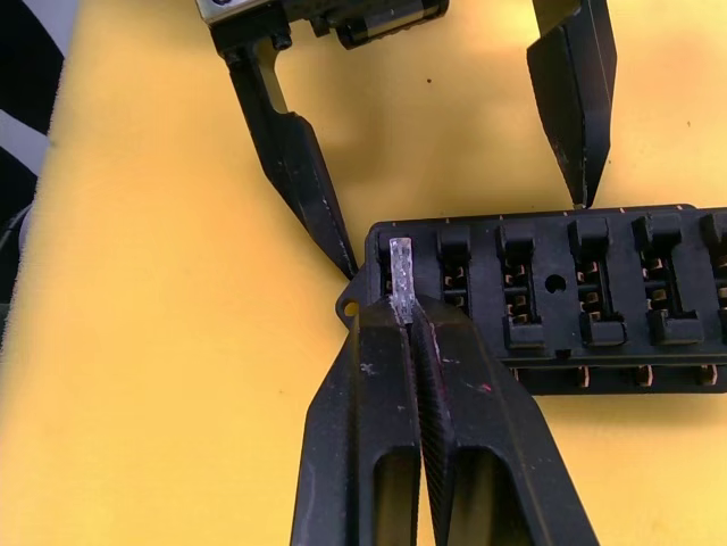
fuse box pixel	<546, 297>
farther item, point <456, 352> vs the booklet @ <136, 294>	booklet not found
